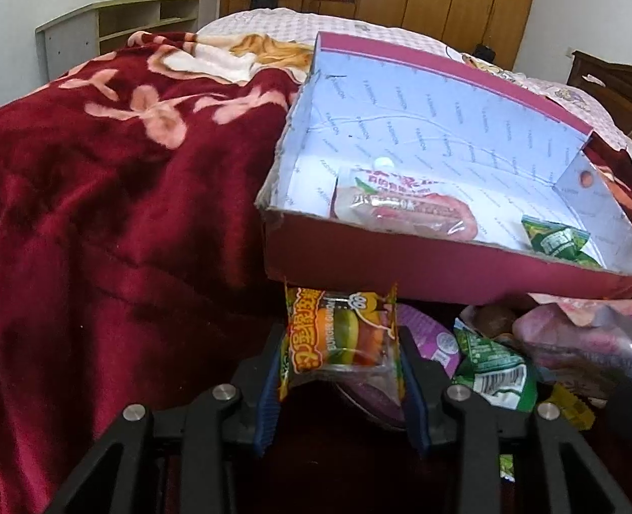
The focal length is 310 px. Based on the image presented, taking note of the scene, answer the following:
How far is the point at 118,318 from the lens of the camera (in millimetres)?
122

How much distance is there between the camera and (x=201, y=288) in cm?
13.9

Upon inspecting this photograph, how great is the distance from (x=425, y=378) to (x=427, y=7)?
2.995m

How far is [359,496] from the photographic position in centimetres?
8.8

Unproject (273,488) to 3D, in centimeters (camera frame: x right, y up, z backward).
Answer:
(-1.7, -8.4, -8.9)

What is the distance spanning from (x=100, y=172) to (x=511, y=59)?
131.46 inches

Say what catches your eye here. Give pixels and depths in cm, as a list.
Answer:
- burger-print snack packet [338, 339]: 10.4 cm
- red blanket [74, 213]: 14.2 cm

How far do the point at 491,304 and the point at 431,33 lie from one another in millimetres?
2932

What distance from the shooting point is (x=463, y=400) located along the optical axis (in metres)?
0.070

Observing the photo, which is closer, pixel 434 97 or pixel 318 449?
pixel 318 449

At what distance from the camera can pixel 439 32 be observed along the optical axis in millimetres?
2055

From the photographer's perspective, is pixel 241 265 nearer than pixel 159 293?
No

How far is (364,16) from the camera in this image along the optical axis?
2048 millimetres

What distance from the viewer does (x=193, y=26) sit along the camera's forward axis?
150.8 centimetres

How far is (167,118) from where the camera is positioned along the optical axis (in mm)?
248

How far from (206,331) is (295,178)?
0.397ft

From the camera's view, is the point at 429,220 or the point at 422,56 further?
the point at 422,56

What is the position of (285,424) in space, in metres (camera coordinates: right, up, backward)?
(-0.013, -0.065, -0.106)
